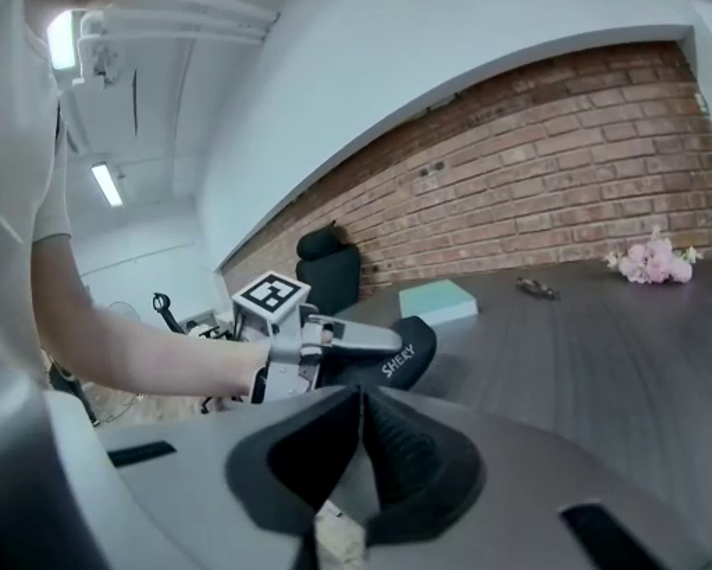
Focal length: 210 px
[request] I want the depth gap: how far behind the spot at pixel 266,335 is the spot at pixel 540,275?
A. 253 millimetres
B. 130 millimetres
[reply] A
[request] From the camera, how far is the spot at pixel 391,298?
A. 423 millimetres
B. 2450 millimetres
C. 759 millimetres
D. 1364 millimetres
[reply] C
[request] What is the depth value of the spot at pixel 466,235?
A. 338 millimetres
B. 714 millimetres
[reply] B
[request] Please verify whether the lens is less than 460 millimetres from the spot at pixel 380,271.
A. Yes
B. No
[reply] B
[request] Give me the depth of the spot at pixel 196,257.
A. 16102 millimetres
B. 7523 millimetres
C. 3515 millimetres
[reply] C
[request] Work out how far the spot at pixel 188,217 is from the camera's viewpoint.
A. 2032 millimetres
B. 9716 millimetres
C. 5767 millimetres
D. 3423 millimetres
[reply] D
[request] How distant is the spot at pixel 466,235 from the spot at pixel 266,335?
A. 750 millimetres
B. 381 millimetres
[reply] A
